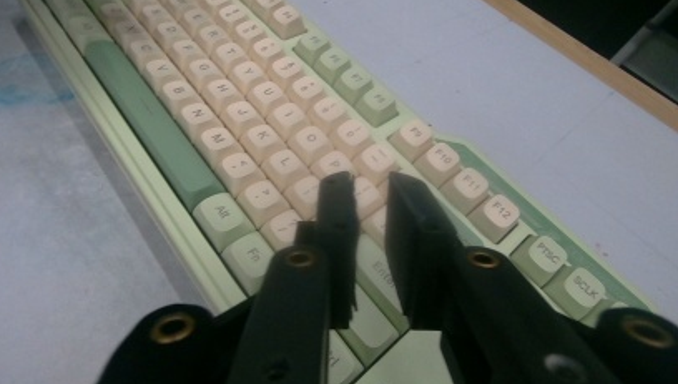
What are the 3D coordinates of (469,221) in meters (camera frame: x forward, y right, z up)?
(0.170, 0.061, -0.014)

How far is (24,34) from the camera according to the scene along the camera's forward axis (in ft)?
0.735

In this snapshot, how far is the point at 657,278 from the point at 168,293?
271 mm

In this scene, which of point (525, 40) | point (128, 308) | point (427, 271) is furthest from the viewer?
point (525, 40)

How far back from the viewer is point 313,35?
217 millimetres

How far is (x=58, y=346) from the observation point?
13.7 cm

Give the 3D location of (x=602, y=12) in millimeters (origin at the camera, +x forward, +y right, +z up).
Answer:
(1318, 969, 661)

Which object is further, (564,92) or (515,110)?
(564,92)

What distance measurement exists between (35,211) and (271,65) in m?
0.135

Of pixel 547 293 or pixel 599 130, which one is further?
pixel 599 130

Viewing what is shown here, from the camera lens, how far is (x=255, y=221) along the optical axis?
154 mm

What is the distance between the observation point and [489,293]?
0.205 feet

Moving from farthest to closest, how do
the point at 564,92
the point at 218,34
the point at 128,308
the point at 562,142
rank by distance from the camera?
1. the point at 564,92
2. the point at 562,142
3. the point at 218,34
4. the point at 128,308

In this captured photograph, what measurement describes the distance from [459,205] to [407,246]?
3.79 inches

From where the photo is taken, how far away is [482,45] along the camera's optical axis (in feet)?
1.070

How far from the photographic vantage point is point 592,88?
32.2 cm

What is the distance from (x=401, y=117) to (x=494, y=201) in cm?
6.9

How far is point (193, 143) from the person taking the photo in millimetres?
173

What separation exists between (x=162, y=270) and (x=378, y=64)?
0.688ft

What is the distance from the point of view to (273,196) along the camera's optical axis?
0.518ft

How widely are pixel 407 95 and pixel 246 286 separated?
186 mm

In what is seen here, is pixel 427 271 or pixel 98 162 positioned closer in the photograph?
pixel 427 271

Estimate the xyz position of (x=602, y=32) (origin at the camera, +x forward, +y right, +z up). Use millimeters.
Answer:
(1336, 983, 596)
